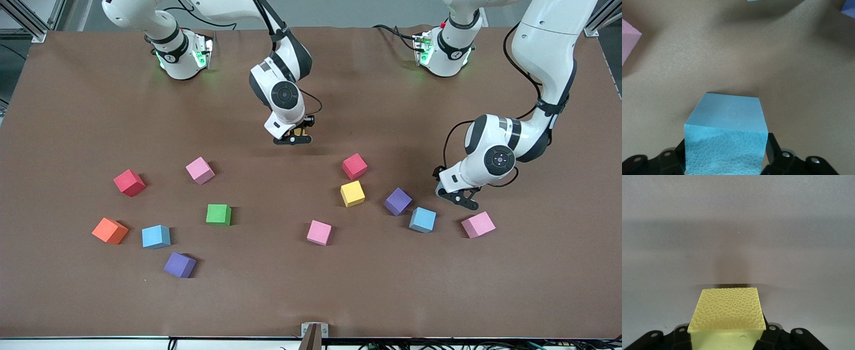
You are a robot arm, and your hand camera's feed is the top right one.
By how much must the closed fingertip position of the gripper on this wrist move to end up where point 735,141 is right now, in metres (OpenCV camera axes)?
(0.007, -0.025, -0.065)

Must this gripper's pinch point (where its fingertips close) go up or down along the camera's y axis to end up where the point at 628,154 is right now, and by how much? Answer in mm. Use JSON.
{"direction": "down", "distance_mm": 23}

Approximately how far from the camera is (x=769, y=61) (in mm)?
143

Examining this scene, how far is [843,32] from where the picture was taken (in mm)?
134

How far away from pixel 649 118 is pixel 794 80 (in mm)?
171

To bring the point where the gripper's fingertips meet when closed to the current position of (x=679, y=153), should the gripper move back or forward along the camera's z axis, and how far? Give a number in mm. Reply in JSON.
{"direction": "back", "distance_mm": 48}

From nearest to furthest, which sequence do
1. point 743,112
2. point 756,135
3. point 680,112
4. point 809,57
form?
point 756,135 → point 743,112 → point 809,57 → point 680,112

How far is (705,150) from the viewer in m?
0.102

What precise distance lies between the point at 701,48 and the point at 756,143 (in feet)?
0.333

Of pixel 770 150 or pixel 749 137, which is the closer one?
pixel 749 137

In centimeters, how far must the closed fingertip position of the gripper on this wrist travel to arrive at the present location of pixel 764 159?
5.7

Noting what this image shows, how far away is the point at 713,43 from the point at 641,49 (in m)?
0.072

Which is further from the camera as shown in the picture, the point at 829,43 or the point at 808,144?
the point at 808,144

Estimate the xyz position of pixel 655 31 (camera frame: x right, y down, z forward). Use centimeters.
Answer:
(-8.1, -5.5, 13.4)

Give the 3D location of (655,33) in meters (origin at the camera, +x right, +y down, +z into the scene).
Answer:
(-0.081, -0.053, 0.134)

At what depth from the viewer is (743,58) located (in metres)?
0.142

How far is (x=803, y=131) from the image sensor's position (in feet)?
0.558

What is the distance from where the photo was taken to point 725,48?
139mm

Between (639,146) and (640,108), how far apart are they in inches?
2.21

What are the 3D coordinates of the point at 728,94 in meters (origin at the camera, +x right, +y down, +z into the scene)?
(-0.013, 0.006, 0.155)

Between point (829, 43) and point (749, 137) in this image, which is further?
point (829, 43)

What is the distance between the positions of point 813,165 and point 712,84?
11.3cm

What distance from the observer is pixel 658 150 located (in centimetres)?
18.0

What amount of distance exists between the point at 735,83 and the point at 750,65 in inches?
0.97

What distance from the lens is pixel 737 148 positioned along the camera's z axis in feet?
0.333

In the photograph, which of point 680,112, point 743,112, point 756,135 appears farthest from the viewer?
point 680,112

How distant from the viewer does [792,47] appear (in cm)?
13.8
